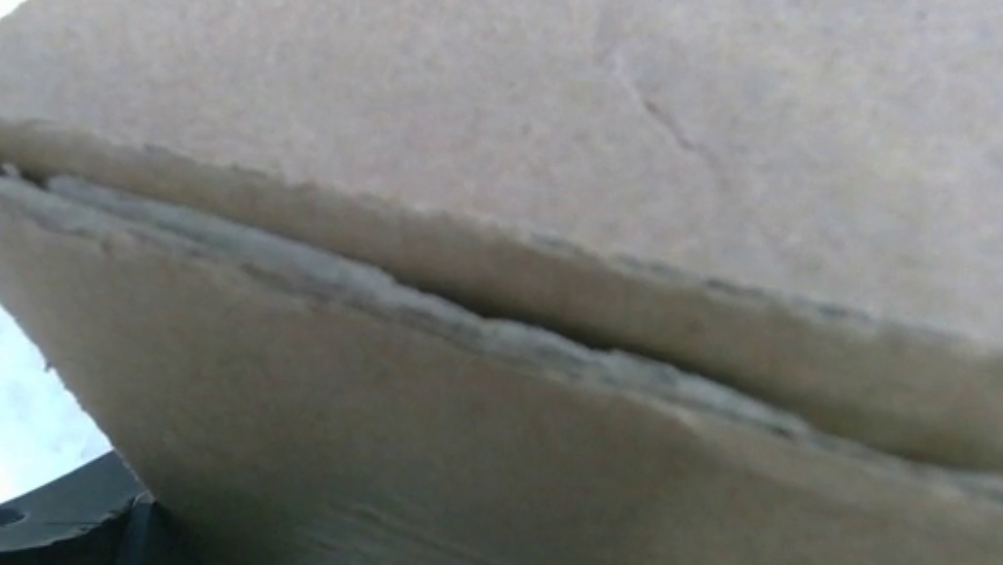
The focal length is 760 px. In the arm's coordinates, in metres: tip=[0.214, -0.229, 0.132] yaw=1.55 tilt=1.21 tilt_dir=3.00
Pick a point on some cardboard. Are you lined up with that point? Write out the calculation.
Cardboard: pixel (511, 221)
Where the gripper would land if lowered vertically: (420, 379)
Gap right in the image: about -0.027 m (measured in the arm's xy plane; from this camera angle, the point appears right of the landing spot)
Gap up in the image: about -0.012 m (measured in the arm's xy plane; from this camera angle, the point appears above the landing spot)
Image right, in the arm's axes = (cos(yaw), sin(yaw)) = (cos(1.55), sin(1.55)) = (0.021, 1.000)
Image up, in the arm's axes = (-sin(yaw), cos(yaw)) = (-1.000, 0.021)
Move = gap right * image right + gap up * image up = -0.027 * (0.021, 1.000) + (-0.012) * (-1.000, 0.021) = (0.011, -0.027) m
Target = tip + move = (0.214, -0.229) + (0.011, -0.027) = (0.225, -0.256) m
Length of the move = sqrt(0.011^2 + (-0.027)^2) = 0.029 m
Lined up (within 0.02 m)? 0.029 >= 0.02, so no
